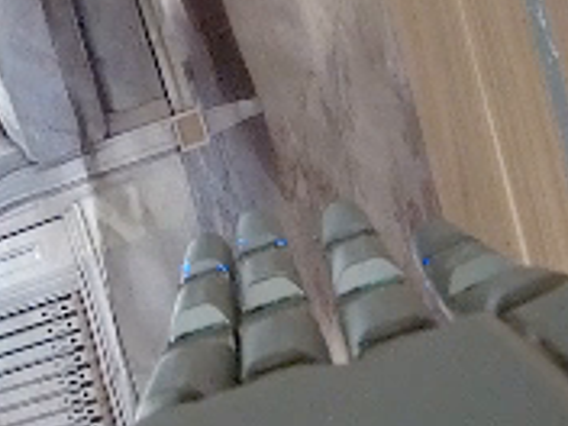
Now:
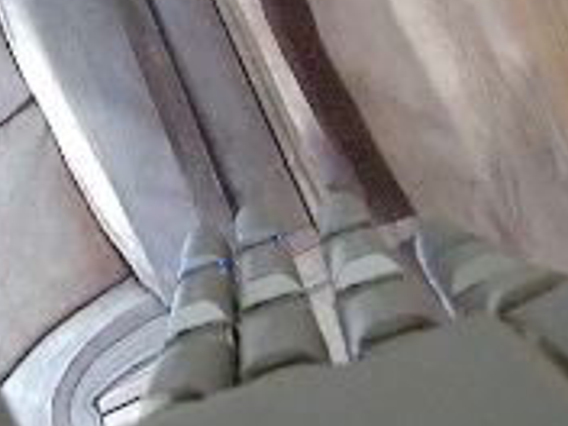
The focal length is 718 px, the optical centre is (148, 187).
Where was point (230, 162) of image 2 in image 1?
[97, 31]
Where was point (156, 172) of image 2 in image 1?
[28, 34]
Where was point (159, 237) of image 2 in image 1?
[27, 96]
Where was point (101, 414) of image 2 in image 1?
out of view
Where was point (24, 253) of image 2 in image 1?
out of view
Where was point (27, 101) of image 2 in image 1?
out of view
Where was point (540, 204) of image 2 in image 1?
[365, 97]
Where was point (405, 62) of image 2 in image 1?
out of view
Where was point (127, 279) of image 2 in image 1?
out of view
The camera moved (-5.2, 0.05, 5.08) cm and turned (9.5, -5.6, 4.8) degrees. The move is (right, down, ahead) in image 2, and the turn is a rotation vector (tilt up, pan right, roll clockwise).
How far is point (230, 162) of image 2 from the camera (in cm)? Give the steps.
Match in image 1: (97, 31)
Lens distortion: small, but non-square pixels can throw off triangulation
Depth by eye ≈ 55.3 cm
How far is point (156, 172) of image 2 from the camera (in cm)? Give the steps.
Match in image 1: (28, 34)
Lens distortion: small, but non-square pixels can throw off triangulation
Depth by eye ≈ 56.3 cm
